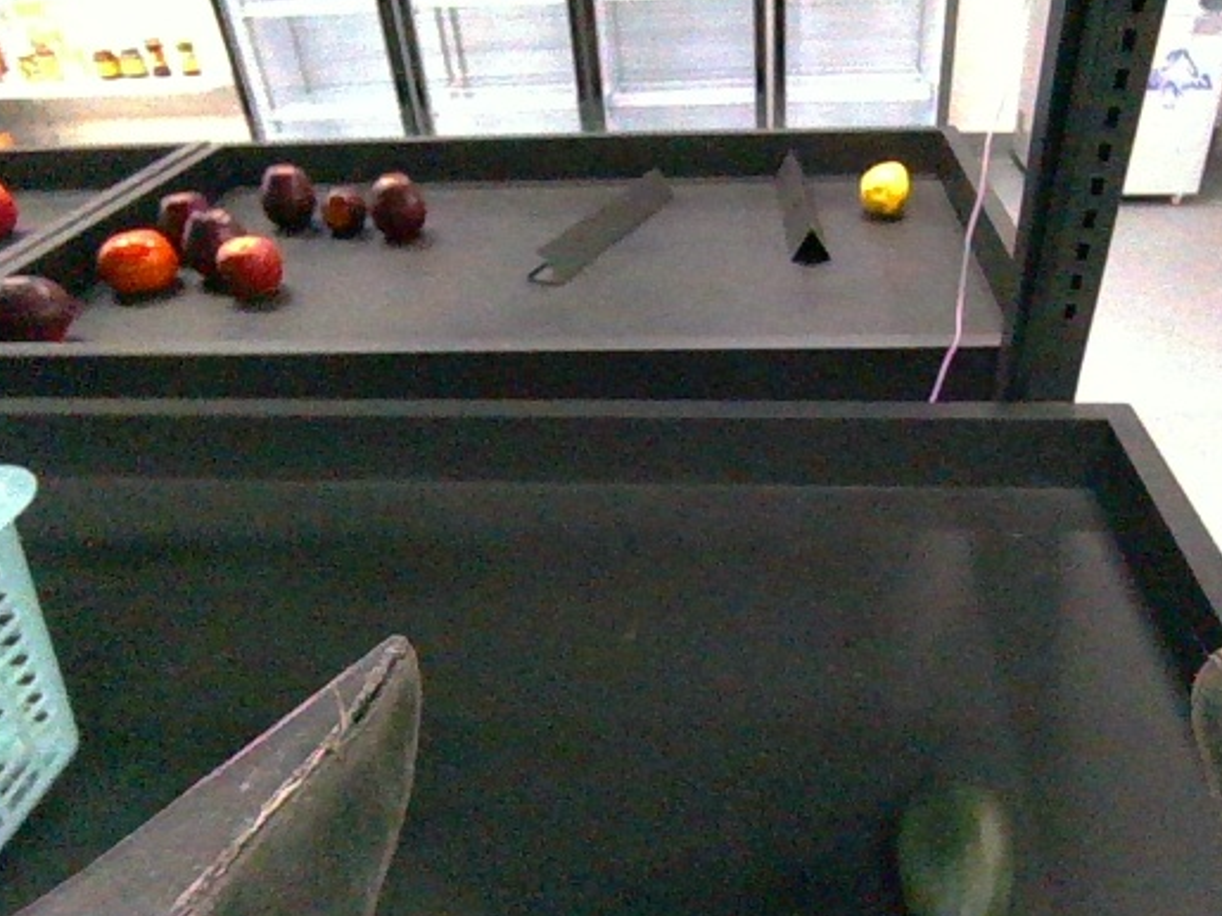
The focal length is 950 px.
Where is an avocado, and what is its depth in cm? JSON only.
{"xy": [957, 874], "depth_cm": 46.3}
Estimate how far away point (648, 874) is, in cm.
50.3
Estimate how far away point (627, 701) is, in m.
0.611
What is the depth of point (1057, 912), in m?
0.474
